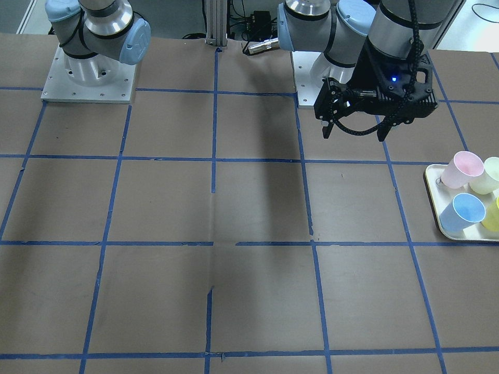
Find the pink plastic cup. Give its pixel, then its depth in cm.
(464, 165), 94.2 cm
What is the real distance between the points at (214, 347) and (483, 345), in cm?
56.8
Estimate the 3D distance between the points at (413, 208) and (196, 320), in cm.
60.0
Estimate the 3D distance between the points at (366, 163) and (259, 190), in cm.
30.9
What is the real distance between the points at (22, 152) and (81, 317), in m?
0.479
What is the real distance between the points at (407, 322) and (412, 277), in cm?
10.4
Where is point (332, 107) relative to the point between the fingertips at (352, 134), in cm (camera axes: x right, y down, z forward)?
-4.2, -3.7, -3.9
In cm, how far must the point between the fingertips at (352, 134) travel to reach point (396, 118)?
7.4
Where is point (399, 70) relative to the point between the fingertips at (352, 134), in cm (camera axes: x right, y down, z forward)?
0.8, -5.3, -16.2
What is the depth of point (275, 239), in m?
0.864
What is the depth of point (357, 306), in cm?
79.6
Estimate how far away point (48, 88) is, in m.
1.053
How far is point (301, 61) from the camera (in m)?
1.153
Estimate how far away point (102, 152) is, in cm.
96.1
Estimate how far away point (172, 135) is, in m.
1.002
